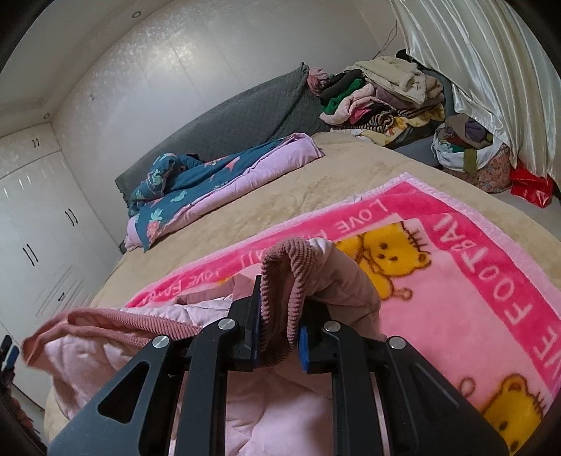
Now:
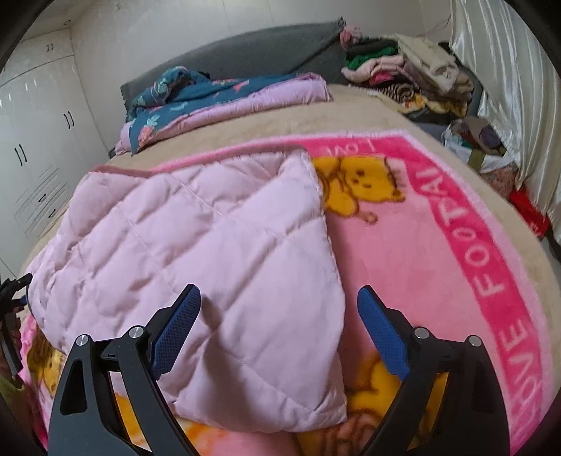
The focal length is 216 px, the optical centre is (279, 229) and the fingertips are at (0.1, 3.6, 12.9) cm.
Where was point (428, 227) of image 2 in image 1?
[457, 282]
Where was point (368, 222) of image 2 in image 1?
[405, 299]
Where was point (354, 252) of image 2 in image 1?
[400, 332]
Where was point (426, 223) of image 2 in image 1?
[454, 279]
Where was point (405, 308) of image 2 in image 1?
[451, 367]
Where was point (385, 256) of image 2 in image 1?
[427, 327]
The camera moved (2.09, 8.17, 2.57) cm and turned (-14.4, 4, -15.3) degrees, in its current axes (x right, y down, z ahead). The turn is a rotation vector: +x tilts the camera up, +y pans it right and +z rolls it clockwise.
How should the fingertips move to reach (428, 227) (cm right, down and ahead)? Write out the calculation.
Same point in image 1: (457, 282)
Lens distortion: too large to triangulate
Estimated depth ≈ 23.9 cm
Right of the camera ≈ 19.9 cm
Down from the camera ≈ -0.3 cm
From the fingertips = (right, down, depth) − fingertips = (19.9, -0.3, 23.9) − (0.1, 3.6, 12.9) = (19.8, -3.9, 11.0) cm
Would closing now pinch that exact spot? no
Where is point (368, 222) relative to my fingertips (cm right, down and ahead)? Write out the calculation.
Same point in image 1: (405, 299)
Lens distortion: too large to triangulate
Estimated depth ≈ 26.9 cm
Right of the camera ≈ 11.8 cm
Down from the camera ≈ -0.9 cm
From the fingertips = (right, down, depth) − fingertips = (11.8, -0.9, 26.9) − (0.1, 3.6, 12.9) = (11.7, -4.5, 14.0) cm
Would closing now pinch that exact spot? no
